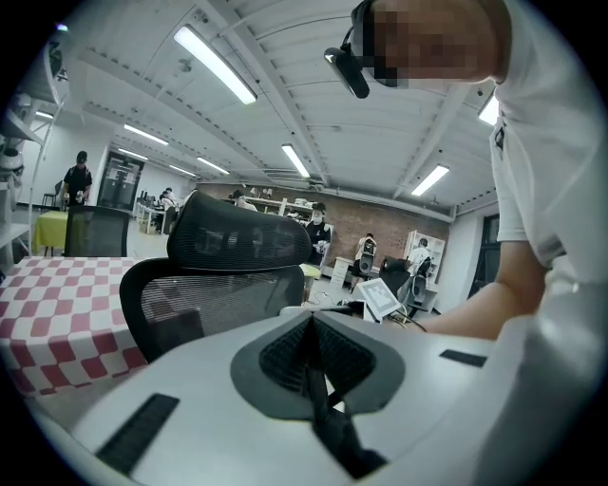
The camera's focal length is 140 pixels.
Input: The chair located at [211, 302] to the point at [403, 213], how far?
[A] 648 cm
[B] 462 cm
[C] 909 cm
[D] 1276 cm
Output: B
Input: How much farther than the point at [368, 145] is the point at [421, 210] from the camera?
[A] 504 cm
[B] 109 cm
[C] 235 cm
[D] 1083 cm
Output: B
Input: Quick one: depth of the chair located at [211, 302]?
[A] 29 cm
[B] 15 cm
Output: A
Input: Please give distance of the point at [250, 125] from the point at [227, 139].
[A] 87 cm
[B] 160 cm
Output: A
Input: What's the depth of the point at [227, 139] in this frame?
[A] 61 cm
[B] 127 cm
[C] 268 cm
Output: C
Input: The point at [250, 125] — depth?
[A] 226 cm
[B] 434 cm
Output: A
